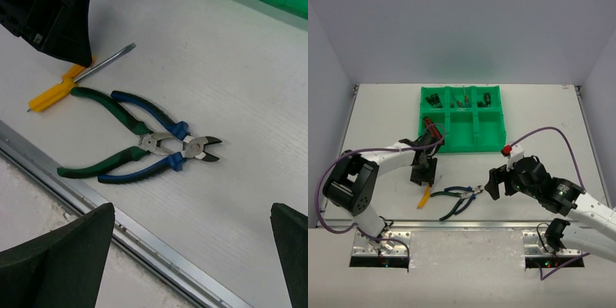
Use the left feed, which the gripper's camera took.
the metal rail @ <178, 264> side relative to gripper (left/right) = Left.
